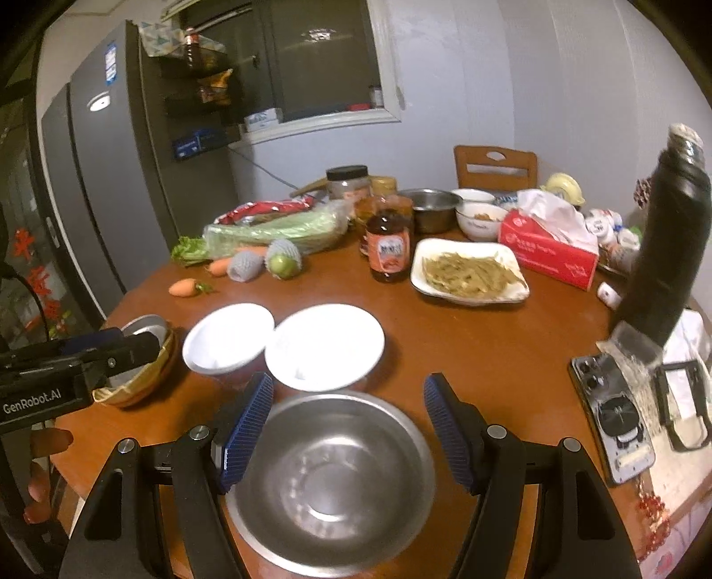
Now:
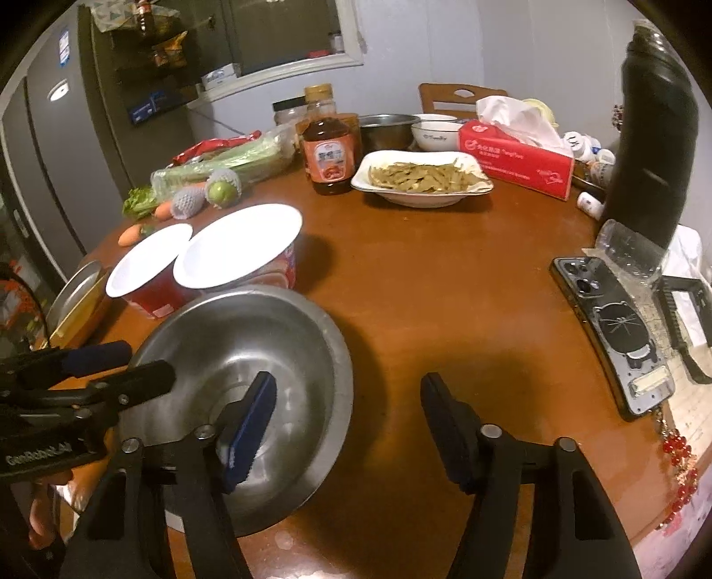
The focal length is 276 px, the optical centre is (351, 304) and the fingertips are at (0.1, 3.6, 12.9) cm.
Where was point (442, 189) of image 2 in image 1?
[487, 289]
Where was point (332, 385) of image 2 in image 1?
[418, 480]
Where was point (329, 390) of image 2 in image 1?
[416, 483]
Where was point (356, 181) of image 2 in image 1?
[413, 277]
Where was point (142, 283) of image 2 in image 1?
[231, 368]
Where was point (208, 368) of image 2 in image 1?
[297, 449]
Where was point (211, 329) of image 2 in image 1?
[307, 421]
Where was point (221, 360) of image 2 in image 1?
[310, 444]
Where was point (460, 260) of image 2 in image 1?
[499, 362]
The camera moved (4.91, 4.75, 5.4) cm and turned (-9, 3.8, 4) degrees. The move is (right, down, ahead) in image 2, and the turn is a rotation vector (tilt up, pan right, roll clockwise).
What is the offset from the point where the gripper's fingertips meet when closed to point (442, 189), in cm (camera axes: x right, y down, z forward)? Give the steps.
Match in image 1: (487, 289)
Lens distortion: too large to triangulate
Depth ≈ 28.5 cm
Right of the camera ≈ 10.6 cm
Down from the camera ≈ -13.3 cm
From the fingertips = (right, down, depth) − fingertips = (10.6, -13.3, 28.5) − (0.1, 3.6, 12.9) = (10.5, -16.9, 15.6) cm
Between the fingers? no
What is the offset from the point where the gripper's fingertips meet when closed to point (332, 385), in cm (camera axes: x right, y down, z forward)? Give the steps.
Match in image 1: (418, 480)
Lens distortion: too large to triangulate
Depth ≈ 12.1 cm
Right of the camera = (x − centre x) × depth ÷ focal length = (332 − 351) × 12.1 ÷ 276 = -0.8 cm
Down from the camera = (y − centre y) × depth ÷ focal length = (385 − 304) × 12.1 ÷ 276 = 3.6 cm
From the fingertips = (right, down, depth) − fingertips = (-0.8, 3.6, 12.1) − (0.1, 3.6, 12.9) = (-0.9, 0.0, -0.8) cm
Between the fingers? yes
